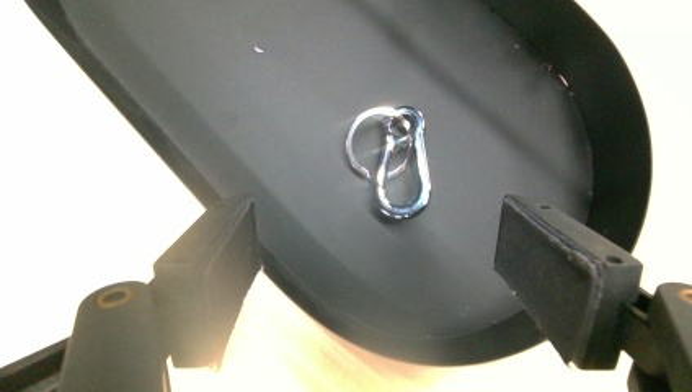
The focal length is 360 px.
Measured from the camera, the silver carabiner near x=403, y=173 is 16 centimeters away.
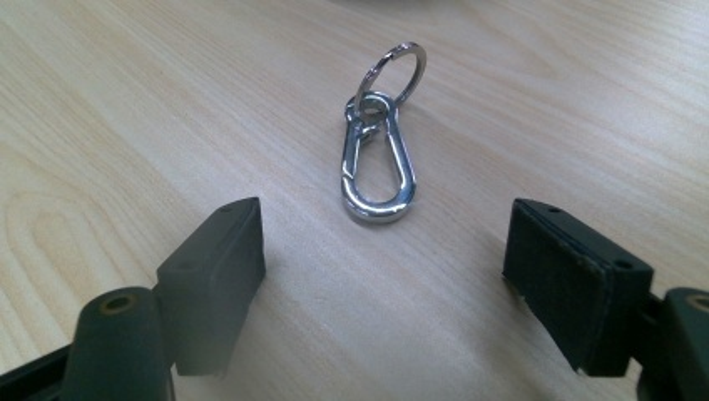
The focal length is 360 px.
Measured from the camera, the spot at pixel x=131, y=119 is 13 centimeters away.
